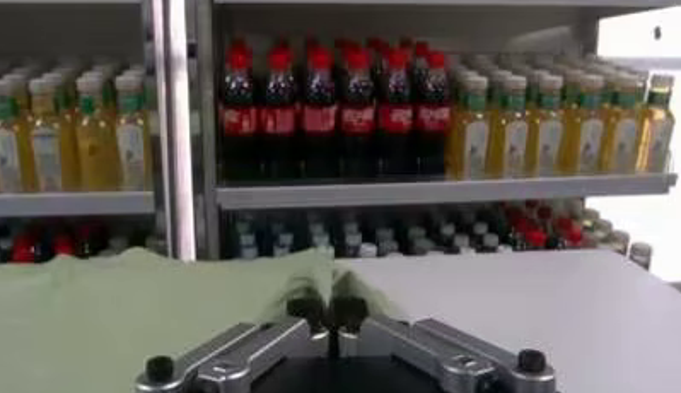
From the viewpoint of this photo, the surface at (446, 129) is 106 centimetres away.
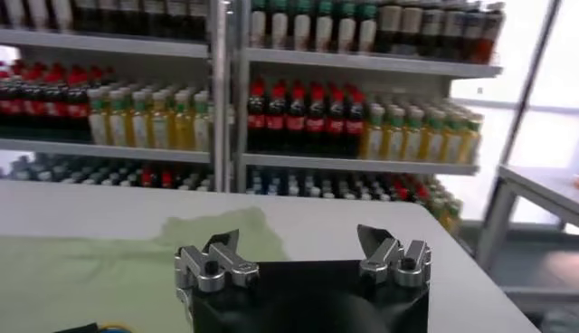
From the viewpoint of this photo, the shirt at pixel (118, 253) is 41 centimetres away.
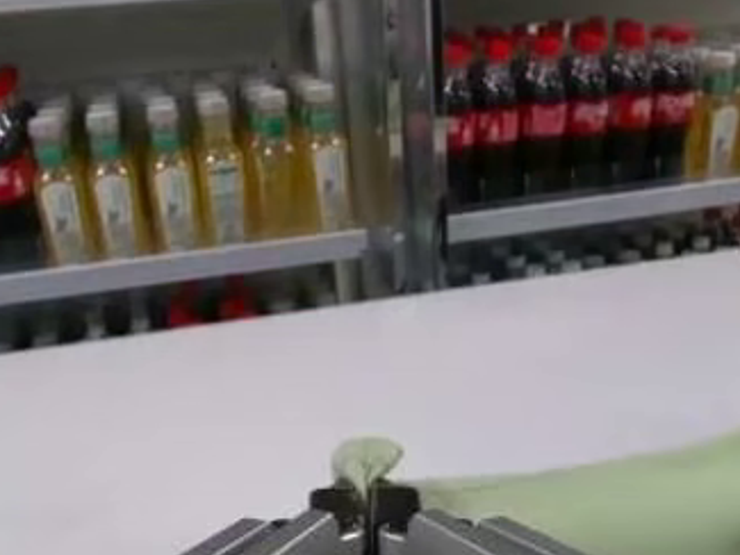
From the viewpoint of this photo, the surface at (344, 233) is 107 centimetres away.
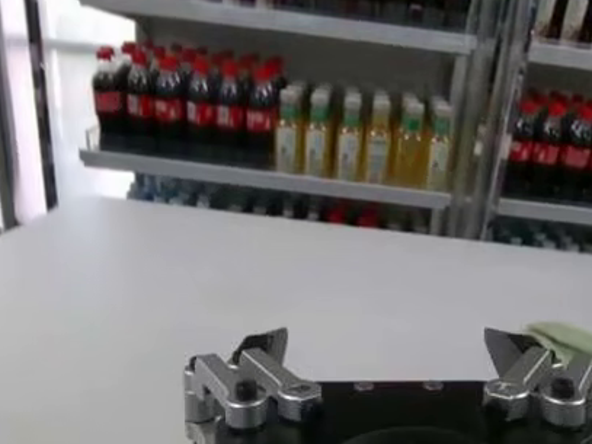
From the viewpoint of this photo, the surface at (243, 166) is 119 centimetres away.
